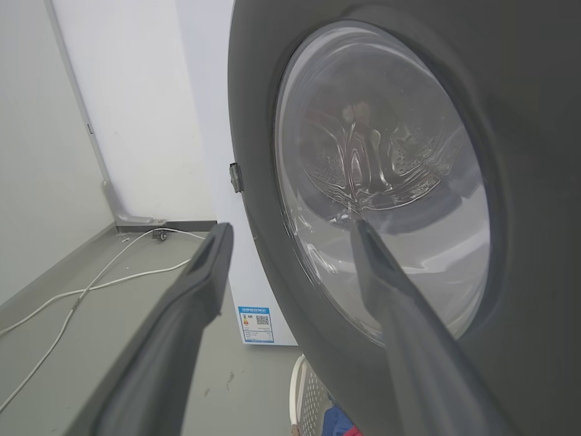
1. Need depth of the spot at (148, 125) from the camera. A rough figure will do.
43 inches.
2. Judging from the image, how far is the spot at (134, 206) from the spot at (35, 223)? A rough figure will do.
15 inches.
3. does the spot at (35, 223) sit closer to the lens than the spot at (126, 137) does
Yes.
